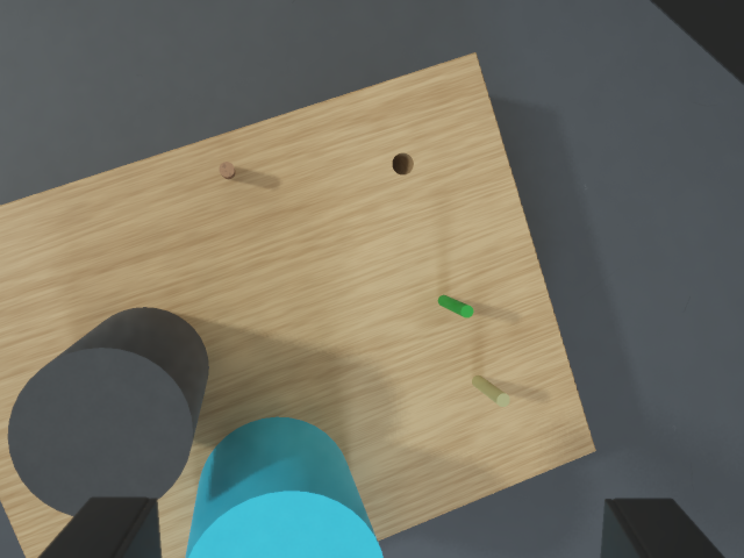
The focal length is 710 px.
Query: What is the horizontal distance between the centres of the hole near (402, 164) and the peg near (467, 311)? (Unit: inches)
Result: 1.9
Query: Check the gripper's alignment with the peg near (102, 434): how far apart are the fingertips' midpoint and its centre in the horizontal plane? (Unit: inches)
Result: 2.0
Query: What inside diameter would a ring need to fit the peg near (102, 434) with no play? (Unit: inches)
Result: 1.6
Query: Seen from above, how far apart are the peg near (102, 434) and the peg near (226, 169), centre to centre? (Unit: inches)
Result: 2.7
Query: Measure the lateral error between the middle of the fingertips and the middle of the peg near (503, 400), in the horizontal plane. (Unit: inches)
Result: 2.5
